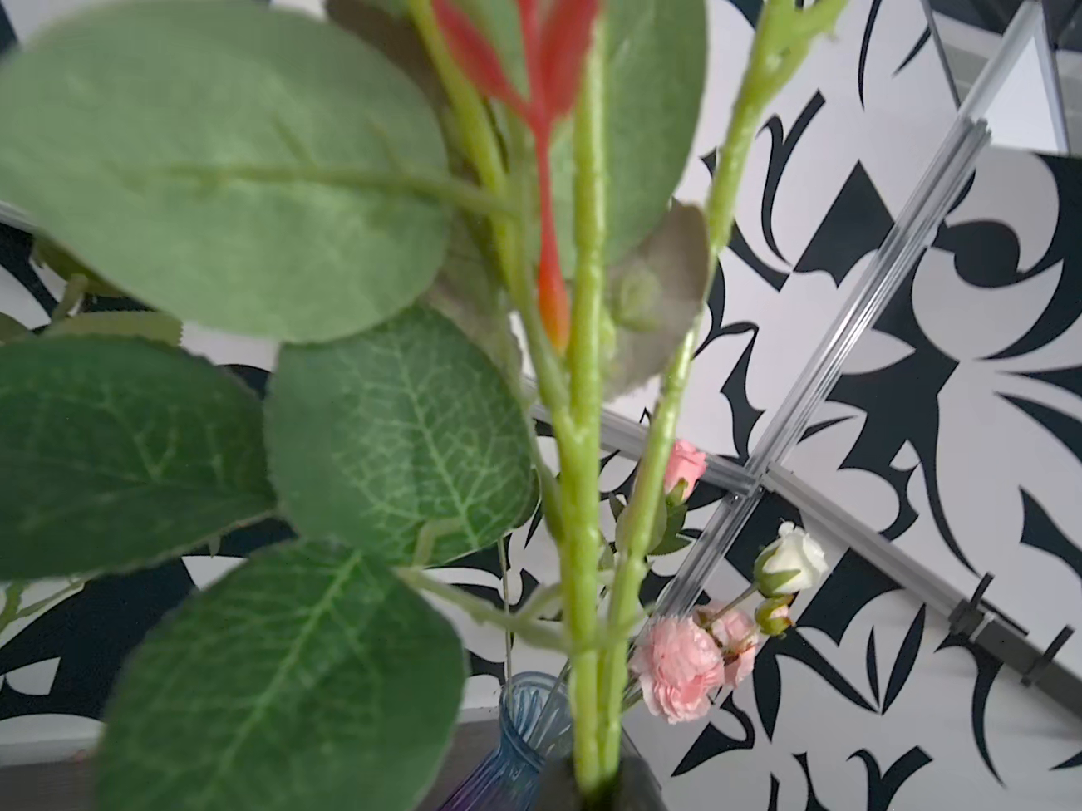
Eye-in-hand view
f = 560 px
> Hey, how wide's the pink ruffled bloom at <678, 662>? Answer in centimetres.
roughly 6.5cm
